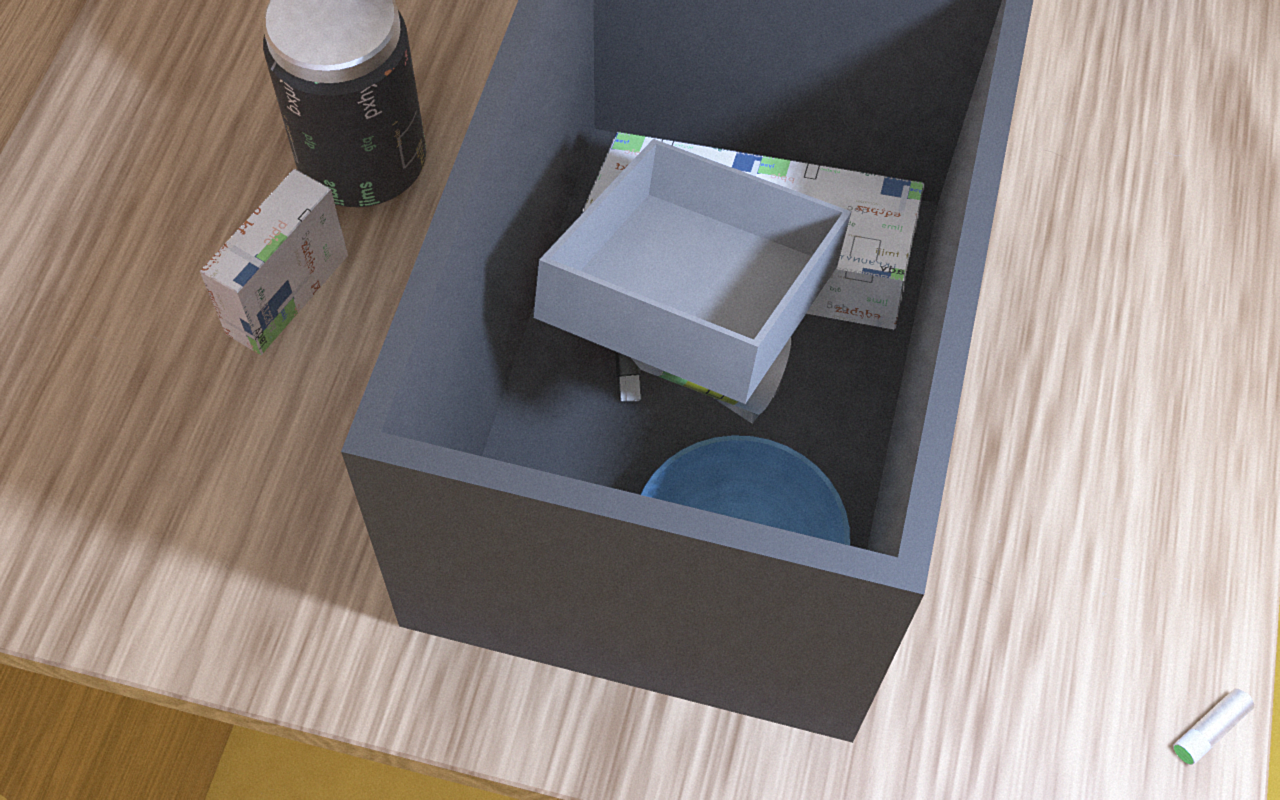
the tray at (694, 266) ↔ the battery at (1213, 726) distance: 37.5 cm
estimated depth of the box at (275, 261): 92.3 cm
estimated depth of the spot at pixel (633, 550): 70.3 cm
